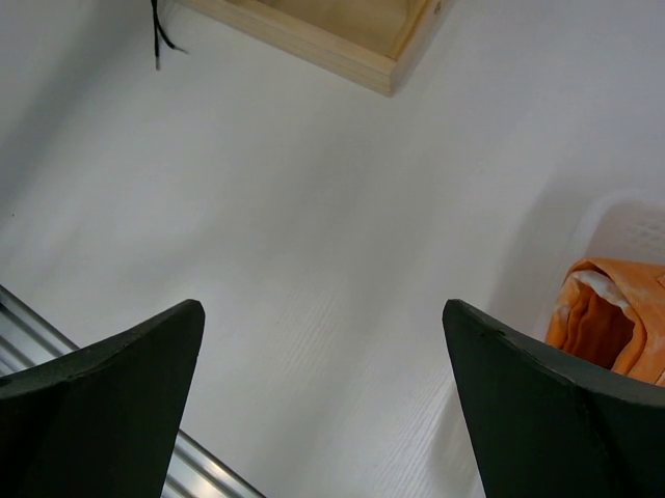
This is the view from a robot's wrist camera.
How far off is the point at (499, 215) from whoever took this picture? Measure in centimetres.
About 43.8 cm.
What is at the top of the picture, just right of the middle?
Corner of a wooden box or tray
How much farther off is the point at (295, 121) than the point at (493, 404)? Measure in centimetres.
Around 38.2 cm, I think.
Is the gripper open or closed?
Open
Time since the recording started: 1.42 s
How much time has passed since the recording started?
1.42 seconds have passed since the recording started.
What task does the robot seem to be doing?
Possibly handling cloth in a bin
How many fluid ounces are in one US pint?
There are 16 US fluid ounces in one US pint.
